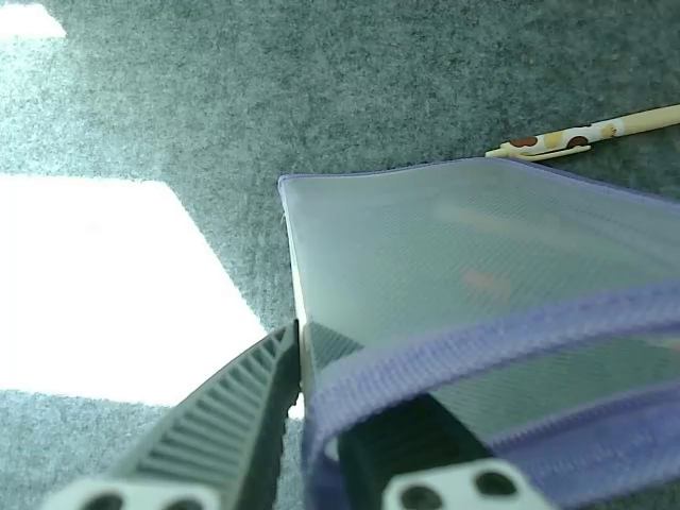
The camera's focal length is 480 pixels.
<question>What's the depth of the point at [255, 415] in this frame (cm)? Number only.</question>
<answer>9.6</answer>
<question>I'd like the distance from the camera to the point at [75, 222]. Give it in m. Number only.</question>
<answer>0.298</answer>
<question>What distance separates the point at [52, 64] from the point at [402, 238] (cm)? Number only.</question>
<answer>26.6</answer>
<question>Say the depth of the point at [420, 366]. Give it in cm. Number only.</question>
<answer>10.1</answer>
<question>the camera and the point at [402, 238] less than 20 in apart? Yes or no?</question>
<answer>Yes.</answer>
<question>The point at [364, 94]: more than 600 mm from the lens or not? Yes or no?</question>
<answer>No.</answer>
